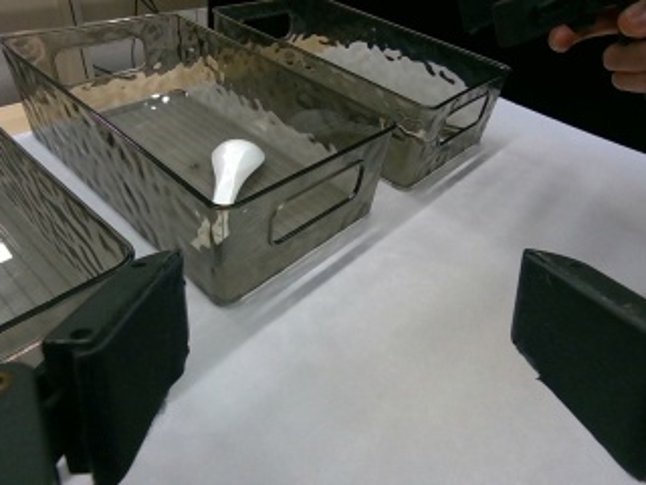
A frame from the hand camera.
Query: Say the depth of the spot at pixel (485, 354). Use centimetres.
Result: 26.2 centimetres
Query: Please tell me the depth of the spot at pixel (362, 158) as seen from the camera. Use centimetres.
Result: 28.1 centimetres
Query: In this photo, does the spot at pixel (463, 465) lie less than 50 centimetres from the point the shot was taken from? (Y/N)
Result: Y
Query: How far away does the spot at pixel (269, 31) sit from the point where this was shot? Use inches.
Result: 20.0 inches
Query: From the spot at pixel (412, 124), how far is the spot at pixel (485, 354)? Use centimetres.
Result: 17.7 centimetres
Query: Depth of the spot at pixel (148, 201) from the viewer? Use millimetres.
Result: 259 millimetres
